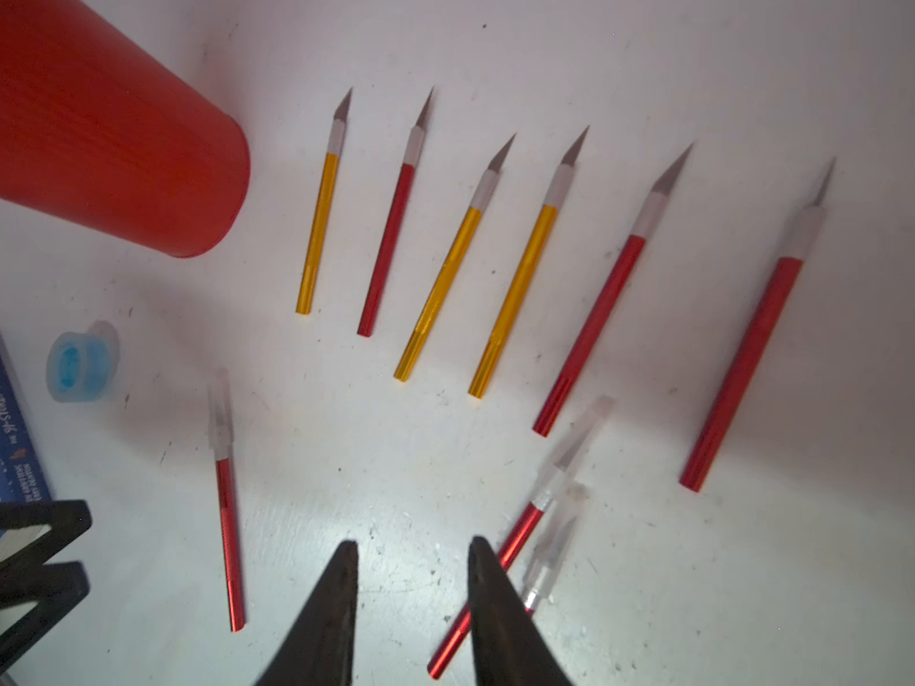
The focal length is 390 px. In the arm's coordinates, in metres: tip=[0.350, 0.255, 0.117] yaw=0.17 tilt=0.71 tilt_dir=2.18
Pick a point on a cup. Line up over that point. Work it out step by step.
Cup: at (78, 133)
Spot straight below the gripper: (490, 483)
Offset right in the picture ≈ -0.174 m
Offset up in the picture ≈ 0.154 m
Picture right, in the arm's axes = (cos(yaw), sin(yaw)) = (cos(0.17), sin(0.17)) = (0.986, 0.169)
Picture up, in the arm's axes = (-sin(yaw), cos(yaw)) = (-0.169, 0.986)
Move = offset right * picture right + offset up * picture up = -0.174 * (0.986, 0.169) + 0.154 * (-0.169, 0.986) = (-0.198, 0.122) m
New position = tip + move = (0.350, 0.255) + (-0.198, 0.122) = (0.152, 0.377) m
Distance to move = sqrt((-0.198)^2 + 0.122^2) = 0.233 m
Already lined up (within 0.02 m)? 0.233 >= 0.02, so no
